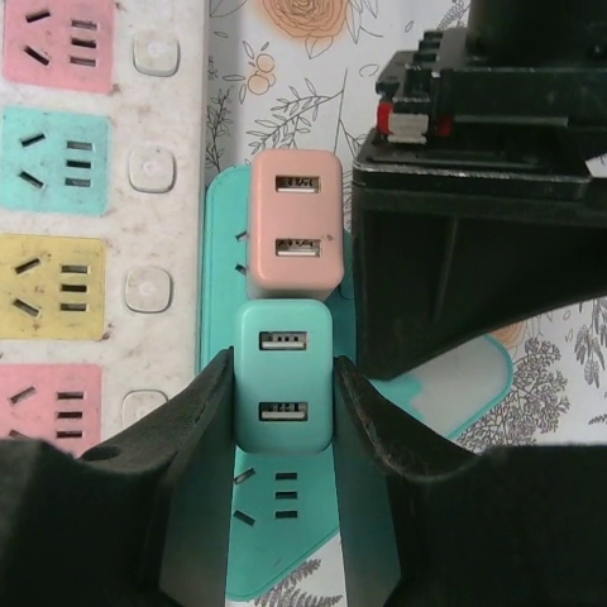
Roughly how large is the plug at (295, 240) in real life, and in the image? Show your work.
Real size ≈ 3.9 cm
Opposite edges: (295, 149), (295, 296)
Size in pixels = 296 - 149 = 147 px
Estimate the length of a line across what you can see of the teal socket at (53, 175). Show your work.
Real size ≈ 3.3 cm
Opposite edges: (51, 212), (57, 112)
Size in pixels = √((57 - 51)² + (212 - 112)²) = 100 px
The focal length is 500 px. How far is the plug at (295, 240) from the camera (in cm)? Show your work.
Distance from the camera = focal length · real size / size in pixels = 500 · 3.9 / 147 = 13.3 cm
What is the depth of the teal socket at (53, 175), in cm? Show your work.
Distance from the camera = focal length · real size / size in pixels = 500 · 3.3 / 100 = 16.5 cm
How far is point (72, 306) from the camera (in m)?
0.161
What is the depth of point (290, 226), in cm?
12.8
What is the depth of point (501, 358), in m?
0.186
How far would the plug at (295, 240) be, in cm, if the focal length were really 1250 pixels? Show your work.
Distance from the camera = focal length · real size / size in pixels = 1250 · 3.9 / 147 = 33.2 cm
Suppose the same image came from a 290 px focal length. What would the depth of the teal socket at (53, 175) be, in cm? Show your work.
Distance from the camera = focal length · real size / size in pixels = 290 · 3.3 / 100 = 9.6 cm
